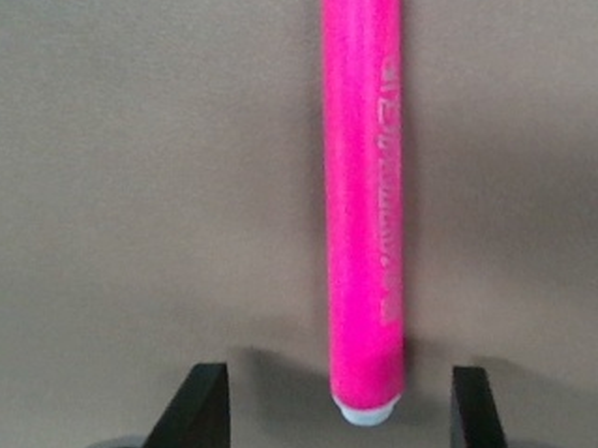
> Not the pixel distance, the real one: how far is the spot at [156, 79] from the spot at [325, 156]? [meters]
0.039 meters
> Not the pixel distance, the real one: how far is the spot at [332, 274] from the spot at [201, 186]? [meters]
0.035 meters
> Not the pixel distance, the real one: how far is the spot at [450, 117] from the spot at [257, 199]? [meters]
0.045 meters
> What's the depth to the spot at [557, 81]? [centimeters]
13.9 centimeters
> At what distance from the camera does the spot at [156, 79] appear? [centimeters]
15.7 centimeters
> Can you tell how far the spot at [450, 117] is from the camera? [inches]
5.7 inches
